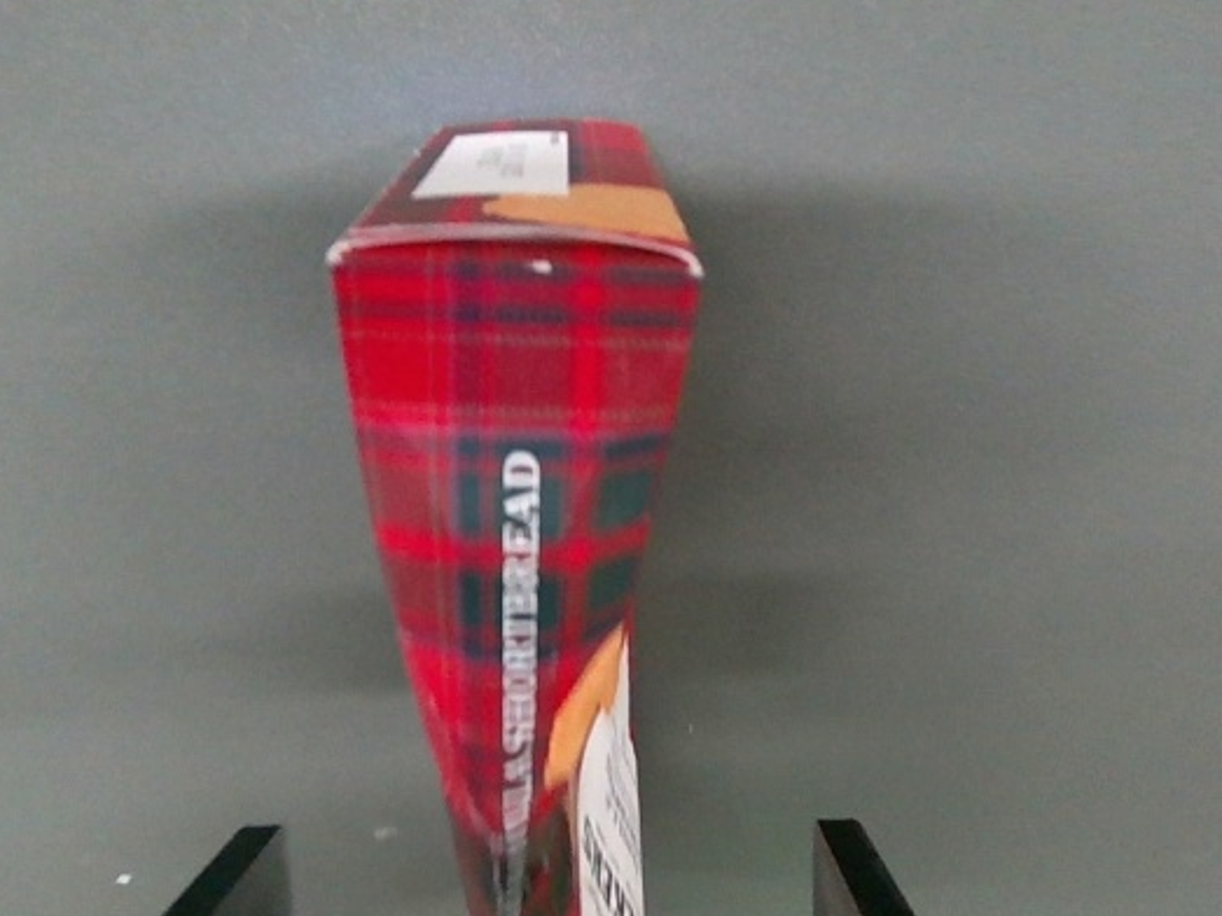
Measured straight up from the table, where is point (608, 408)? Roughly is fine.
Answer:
Its height is 106 mm.
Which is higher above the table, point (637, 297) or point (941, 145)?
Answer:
It's point (637, 297).
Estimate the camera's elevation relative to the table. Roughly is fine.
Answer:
It's 205 mm up.
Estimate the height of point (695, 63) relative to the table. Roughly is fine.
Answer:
It's 0 mm up.
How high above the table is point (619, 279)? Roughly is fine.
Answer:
It's 105 mm up.
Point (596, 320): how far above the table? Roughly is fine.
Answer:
Its height is 106 mm.
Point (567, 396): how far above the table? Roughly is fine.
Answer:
It's 107 mm up.
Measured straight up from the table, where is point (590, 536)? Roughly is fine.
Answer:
It's 106 mm up.
